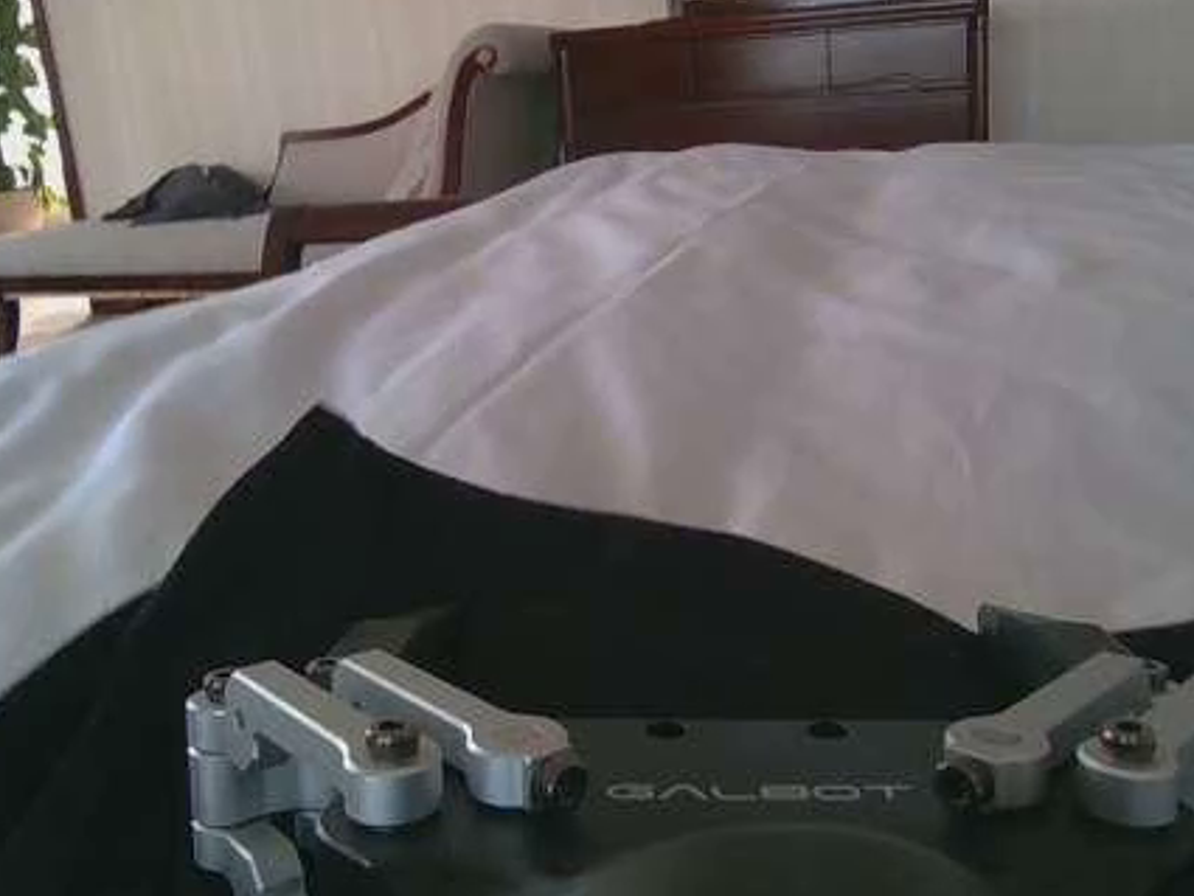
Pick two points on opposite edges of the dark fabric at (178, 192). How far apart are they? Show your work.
Actual span ≈ 41.4 cm
Opposite edges: (134, 196), (260, 187)
Span in pixels = √((260 − 134)² + (196 − 187)²) = 126 px
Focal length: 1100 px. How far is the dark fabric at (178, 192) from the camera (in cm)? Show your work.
Distance = focal length × actual span ÷ span in pixels = 1100 × 41.4 ÷ 126 = 361.4 cm
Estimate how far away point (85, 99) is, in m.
4.03
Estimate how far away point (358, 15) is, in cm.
369.3
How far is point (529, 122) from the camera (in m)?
3.18
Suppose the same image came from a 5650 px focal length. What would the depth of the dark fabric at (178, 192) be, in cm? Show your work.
Distance = focal length × actual span ÷ span in pixels = 5650 × 41.4 ÷ 126 = 1856.4 cm
